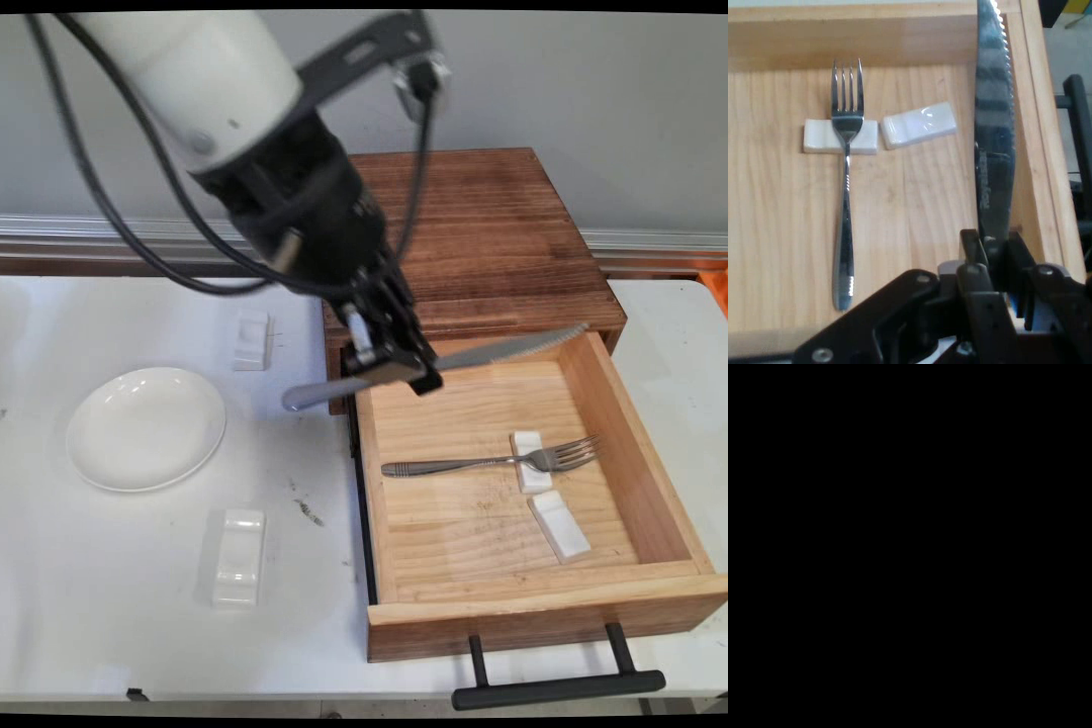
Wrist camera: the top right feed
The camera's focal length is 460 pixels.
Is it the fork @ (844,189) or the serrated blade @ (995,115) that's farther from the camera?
fork
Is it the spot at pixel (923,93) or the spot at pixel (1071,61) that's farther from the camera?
spot at pixel (1071,61)
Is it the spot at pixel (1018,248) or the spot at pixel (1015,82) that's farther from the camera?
spot at pixel (1015,82)
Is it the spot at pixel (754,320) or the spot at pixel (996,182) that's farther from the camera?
spot at pixel (754,320)
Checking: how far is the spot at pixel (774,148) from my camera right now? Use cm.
47.6
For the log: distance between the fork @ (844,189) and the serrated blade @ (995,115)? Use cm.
30.3
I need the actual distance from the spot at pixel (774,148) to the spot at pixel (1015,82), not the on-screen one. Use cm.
24.9
